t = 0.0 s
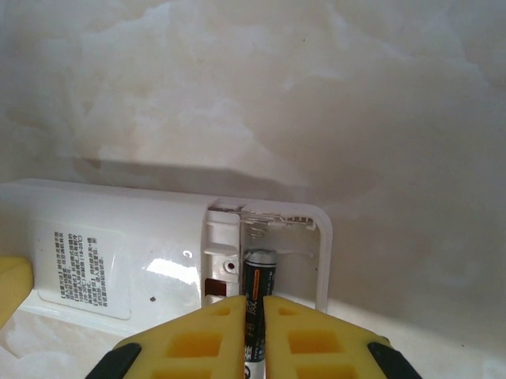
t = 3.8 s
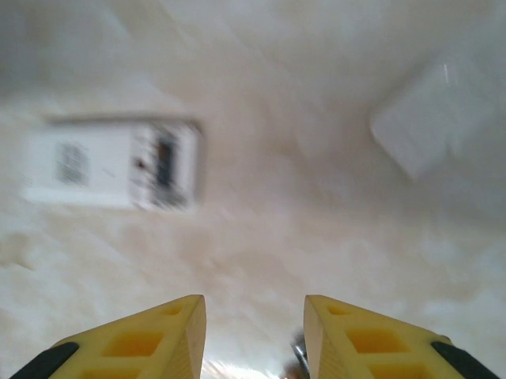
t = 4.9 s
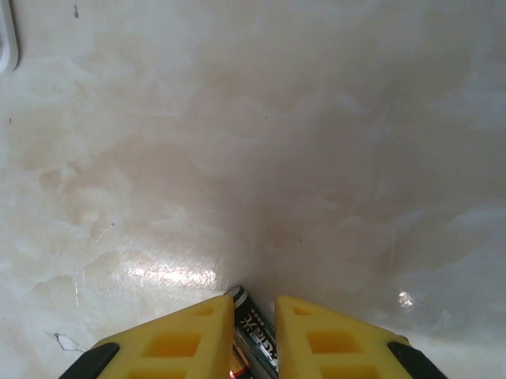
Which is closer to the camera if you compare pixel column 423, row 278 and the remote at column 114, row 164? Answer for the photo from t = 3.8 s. Pixel column 423, row 278.
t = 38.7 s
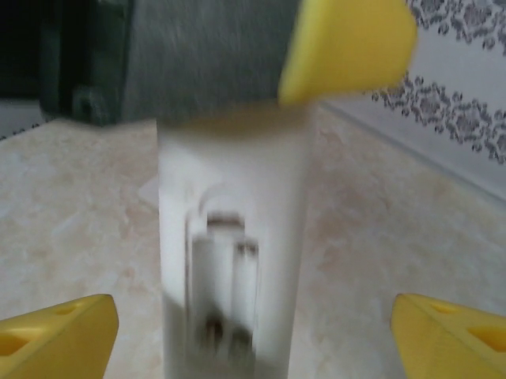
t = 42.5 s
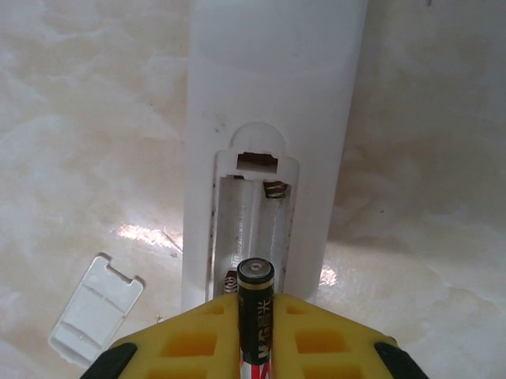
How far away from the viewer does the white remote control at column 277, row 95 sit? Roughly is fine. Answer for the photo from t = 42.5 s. 8 cm.
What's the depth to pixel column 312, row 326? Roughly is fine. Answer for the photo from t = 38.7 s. 33 cm.
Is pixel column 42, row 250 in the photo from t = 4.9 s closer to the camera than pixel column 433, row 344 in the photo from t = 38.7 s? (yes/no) No.
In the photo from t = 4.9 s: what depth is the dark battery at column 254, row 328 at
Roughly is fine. 10 cm.
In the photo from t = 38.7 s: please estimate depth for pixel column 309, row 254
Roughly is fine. 39 cm.
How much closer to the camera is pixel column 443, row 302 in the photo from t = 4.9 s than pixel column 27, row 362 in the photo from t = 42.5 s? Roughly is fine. 7 cm.
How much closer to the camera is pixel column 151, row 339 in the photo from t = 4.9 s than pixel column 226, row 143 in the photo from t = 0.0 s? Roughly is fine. 4 cm.
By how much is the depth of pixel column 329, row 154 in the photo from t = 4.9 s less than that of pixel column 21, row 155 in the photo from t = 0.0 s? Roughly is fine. 4 cm.
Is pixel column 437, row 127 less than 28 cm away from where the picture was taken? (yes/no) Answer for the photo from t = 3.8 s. Yes.
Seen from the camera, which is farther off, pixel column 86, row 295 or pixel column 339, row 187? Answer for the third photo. Pixel column 86, row 295.
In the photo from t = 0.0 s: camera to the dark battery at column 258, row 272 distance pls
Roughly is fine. 10 cm.
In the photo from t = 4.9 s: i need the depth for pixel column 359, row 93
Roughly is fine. 8 cm.
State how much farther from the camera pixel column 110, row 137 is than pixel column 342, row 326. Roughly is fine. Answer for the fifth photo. 5 cm.
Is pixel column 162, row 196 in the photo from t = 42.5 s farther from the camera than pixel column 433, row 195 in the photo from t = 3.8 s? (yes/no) No.
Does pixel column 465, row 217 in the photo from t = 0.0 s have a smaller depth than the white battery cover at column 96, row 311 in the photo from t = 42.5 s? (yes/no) Yes.
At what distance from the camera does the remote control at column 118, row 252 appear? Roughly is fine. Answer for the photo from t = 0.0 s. 10 cm.
